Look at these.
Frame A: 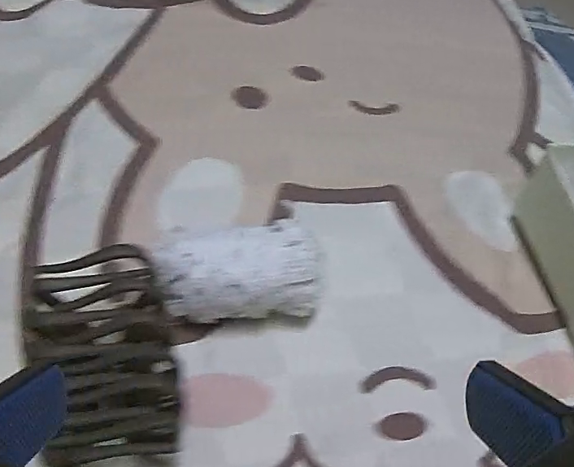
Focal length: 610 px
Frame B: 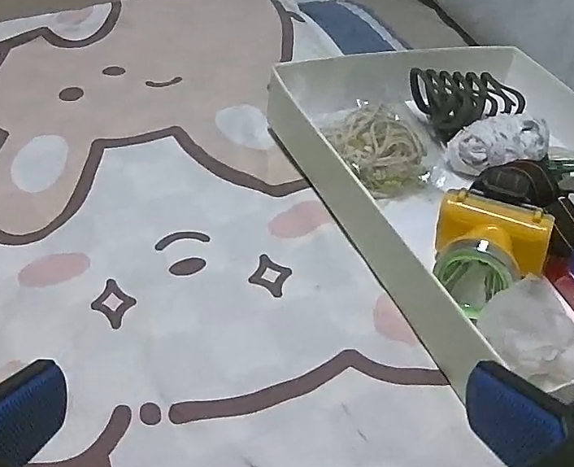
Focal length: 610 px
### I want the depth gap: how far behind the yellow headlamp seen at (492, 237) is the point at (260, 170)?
Close to 4.2 inches.

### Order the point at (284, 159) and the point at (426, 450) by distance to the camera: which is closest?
Should be the point at (426, 450).

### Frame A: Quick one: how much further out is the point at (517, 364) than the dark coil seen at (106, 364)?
2.7 inches.

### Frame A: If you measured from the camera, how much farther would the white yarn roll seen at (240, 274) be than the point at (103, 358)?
Roughly 1.6 inches farther from the camera.

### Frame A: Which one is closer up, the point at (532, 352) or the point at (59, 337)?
Pretty sure it's the point at (59, 337).

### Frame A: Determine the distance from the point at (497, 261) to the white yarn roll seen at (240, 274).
Approximately 6.0 inches.

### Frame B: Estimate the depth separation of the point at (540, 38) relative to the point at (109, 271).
Just about 6.8 inches.

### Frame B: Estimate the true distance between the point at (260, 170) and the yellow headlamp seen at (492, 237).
Straight line: 7.2 inches.

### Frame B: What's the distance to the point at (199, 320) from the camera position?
14.0 inches.

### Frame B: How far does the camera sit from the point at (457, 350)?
The point at (457, 350) sits about 12.2 inches away.

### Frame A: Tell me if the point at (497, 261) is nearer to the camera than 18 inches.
yes

